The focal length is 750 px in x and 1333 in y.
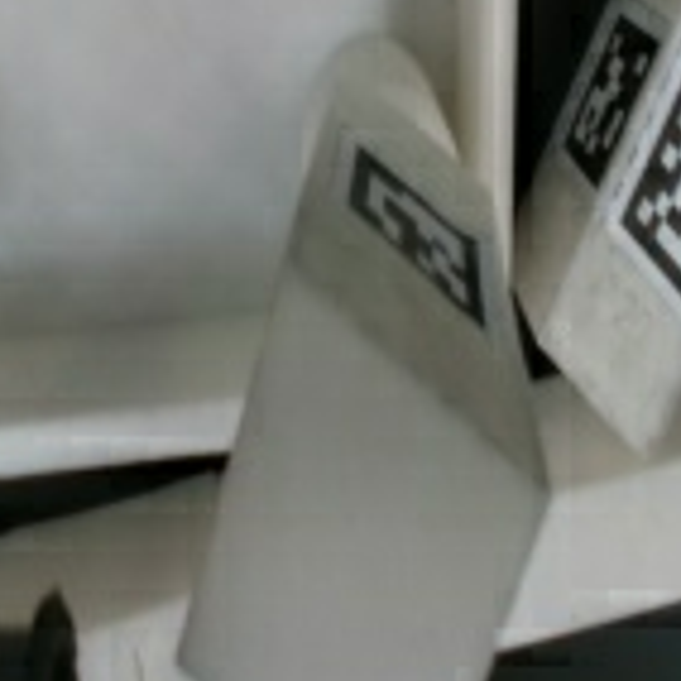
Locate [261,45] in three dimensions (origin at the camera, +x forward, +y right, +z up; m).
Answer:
(0.163, -0.017, 0.036)

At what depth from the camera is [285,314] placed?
0.076 metres

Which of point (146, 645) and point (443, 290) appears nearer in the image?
point (443, 290)

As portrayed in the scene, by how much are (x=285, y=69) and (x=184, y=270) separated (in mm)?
35

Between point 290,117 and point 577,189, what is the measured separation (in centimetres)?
6.2

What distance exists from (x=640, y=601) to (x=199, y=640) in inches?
4.67

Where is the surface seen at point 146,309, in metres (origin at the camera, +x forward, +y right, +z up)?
(0.174, -0.044, 0.004)

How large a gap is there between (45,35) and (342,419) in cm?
11.0

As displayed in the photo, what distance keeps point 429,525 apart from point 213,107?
0.331 feet

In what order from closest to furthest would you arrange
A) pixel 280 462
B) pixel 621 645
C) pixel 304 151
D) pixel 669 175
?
1. pixel 280 462
2. pixel 669 175
3. pixel 304 151
4. pixel 621 645

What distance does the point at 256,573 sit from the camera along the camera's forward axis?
81 mm

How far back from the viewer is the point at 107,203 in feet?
0.551

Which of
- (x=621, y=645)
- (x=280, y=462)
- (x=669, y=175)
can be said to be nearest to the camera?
(x=280, y=462)

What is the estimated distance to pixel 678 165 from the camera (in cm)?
14.7

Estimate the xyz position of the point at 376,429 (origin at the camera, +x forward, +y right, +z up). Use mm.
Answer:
(78, 4, -5)

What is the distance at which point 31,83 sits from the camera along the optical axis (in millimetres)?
161

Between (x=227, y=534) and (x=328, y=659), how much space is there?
0.53 inches

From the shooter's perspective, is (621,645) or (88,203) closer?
(88,203)

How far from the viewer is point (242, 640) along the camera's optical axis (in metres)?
0.083

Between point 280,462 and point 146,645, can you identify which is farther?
point 146,645

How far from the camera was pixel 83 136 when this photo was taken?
0.539 ft

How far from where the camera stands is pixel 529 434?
0.085 meters

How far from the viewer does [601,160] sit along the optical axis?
15.3 cm
